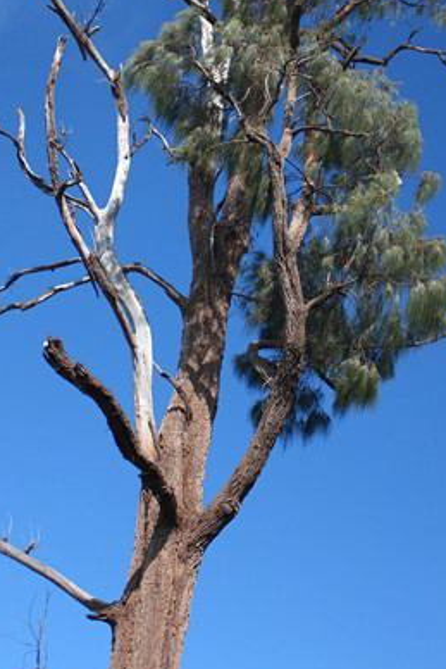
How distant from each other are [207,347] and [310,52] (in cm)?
256

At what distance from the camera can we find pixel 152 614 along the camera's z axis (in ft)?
20.2

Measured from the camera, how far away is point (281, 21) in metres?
8.44

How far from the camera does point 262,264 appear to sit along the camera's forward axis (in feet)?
28.1

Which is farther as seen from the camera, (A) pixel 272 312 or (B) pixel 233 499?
(A) pixel 272 312

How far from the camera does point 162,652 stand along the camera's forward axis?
19.9ft

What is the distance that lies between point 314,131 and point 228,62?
0.95 meters

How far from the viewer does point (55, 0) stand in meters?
7.30

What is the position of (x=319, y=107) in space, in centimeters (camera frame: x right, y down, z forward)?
(74, -174, 820)

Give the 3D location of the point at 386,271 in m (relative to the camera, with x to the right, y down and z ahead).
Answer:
(1.13, -0.44, 7.50)

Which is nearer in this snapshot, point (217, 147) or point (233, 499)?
point (233, 499)

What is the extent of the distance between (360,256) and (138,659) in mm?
3165

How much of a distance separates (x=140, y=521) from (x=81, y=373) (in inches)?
52.8

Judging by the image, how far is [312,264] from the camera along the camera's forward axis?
824cm

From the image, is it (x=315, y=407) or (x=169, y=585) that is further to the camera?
(x=315, y=407)

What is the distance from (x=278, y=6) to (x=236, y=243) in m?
2.04

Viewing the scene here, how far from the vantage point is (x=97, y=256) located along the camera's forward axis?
719cm

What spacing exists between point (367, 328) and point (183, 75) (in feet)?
8.43

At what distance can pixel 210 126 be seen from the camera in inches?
327

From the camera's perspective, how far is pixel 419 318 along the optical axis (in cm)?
755

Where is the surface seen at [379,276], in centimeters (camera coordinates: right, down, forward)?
(110, -41, 761)
